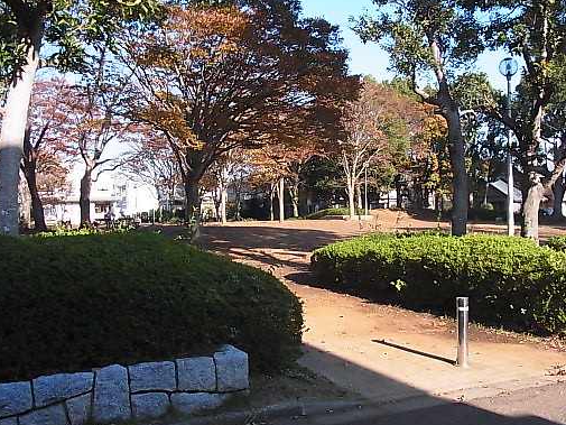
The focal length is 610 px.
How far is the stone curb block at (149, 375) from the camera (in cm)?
491.0
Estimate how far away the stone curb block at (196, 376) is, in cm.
509.0
